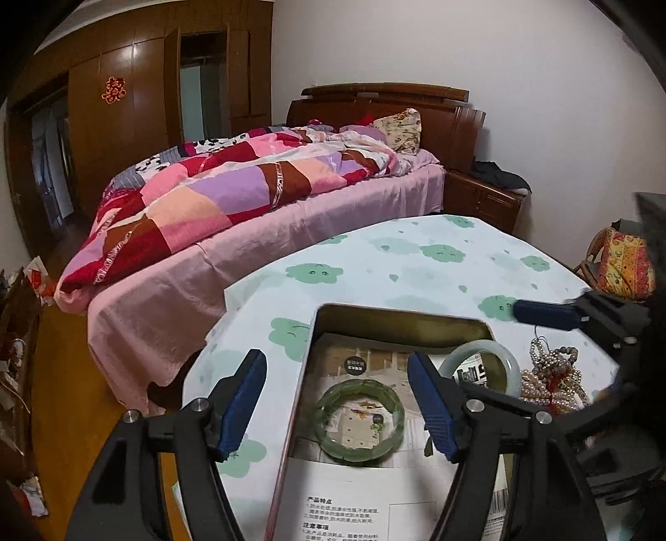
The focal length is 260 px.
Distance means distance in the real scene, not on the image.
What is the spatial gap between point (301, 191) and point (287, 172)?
0.301 feet

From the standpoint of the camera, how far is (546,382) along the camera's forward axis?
172 millimetres

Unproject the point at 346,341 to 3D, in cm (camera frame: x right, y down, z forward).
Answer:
(0.9, 4.7, 22.0)

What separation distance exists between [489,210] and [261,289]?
1522 mm

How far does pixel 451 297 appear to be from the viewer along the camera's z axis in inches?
11.01

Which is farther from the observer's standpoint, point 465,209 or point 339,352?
point 465,209

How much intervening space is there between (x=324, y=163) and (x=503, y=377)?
3.502 feet

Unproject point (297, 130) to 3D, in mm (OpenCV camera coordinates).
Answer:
(-239, -973, 1373)

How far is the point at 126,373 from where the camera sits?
52.7 centimetres

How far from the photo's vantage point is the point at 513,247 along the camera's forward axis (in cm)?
37.1

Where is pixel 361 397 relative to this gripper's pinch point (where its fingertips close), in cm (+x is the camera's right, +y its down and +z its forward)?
(2.0, 4.9, 5.1)

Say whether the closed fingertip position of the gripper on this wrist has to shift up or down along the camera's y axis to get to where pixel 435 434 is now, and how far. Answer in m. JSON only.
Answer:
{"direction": "down", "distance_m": 0.018}

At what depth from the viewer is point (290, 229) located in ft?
2.662

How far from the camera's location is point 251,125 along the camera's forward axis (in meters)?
2.717

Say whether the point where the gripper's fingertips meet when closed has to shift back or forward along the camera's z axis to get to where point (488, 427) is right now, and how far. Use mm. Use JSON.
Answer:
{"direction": "back", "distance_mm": 71}

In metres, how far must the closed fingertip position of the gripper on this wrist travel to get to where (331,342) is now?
0.089

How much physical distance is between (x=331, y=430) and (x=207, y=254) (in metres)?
0.630

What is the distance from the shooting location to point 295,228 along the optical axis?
824 millimetres

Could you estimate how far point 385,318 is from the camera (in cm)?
20.3

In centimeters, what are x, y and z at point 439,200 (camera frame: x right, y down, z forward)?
(66.6, -55.5, 148.2)

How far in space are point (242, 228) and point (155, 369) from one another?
1.678 feet

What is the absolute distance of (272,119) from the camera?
2892 millimetres

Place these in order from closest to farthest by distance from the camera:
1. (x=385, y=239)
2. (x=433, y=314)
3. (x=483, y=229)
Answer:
(x=433, y=314) < (x=385, y=239) < (x=483, y=229)

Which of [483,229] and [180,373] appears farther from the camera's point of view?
[180,373]

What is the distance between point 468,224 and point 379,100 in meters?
1.870

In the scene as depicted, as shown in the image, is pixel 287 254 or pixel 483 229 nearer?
pixel 483 229

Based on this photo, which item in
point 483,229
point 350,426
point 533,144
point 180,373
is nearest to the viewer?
point 350,426
